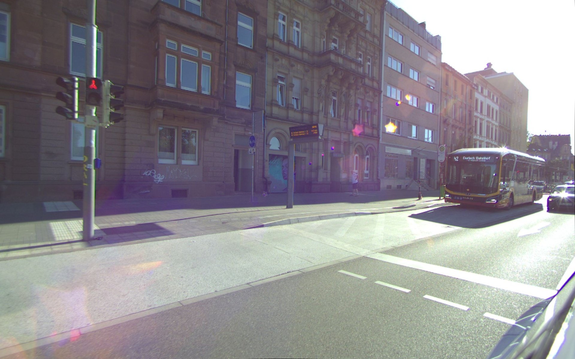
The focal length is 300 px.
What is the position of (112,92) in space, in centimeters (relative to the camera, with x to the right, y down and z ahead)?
(-356, -166, 616)

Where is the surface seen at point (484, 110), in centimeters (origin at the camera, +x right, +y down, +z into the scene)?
(3222, -1011, 4782)

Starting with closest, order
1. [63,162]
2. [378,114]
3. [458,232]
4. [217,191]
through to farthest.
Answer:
[458,232], [63,162], [217,191], [378,114]

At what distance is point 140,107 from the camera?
45.0 feet

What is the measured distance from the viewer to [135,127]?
13.7 metres

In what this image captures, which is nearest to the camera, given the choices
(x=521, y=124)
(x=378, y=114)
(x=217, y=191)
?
(x=217, y=191)

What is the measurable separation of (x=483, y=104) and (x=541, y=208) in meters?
38.1

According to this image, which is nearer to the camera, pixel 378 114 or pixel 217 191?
pixel 217 191

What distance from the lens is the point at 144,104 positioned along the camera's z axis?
45.6 ft

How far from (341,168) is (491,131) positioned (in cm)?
4138

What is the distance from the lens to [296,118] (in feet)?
68.1

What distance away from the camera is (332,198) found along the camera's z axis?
57.5 ft

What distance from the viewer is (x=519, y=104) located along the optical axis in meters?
63.2

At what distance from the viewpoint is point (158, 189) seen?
14.4 metres

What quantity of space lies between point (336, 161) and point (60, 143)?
17.8 m

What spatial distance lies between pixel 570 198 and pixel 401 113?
16.5m

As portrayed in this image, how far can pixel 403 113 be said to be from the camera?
30.7 meters

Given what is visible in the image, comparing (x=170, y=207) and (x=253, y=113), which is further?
(x=253, y=113)

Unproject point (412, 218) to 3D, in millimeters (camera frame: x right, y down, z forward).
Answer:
(4721, 1489, 10916)

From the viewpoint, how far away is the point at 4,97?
11.0 m

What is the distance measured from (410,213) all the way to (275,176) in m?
10.3

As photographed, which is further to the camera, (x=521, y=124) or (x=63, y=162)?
(x=521, y=124)

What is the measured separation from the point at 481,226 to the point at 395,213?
3.02 m
